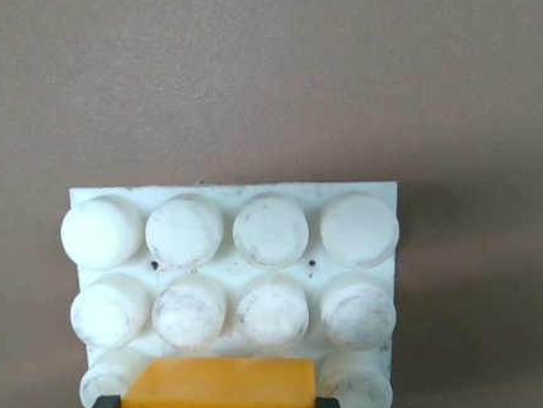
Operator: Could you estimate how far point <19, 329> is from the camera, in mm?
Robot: Approx. 201 millimetres
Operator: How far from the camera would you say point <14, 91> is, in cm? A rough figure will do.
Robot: Approx. 19 centimetres
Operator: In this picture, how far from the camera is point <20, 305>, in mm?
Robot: Approx. 200 millimetres
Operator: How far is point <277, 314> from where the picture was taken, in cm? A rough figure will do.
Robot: Approx. 18 centimetres
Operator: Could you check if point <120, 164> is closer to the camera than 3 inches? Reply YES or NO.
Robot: NO
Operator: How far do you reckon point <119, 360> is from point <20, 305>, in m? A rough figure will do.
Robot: Approx. 0.05 metres
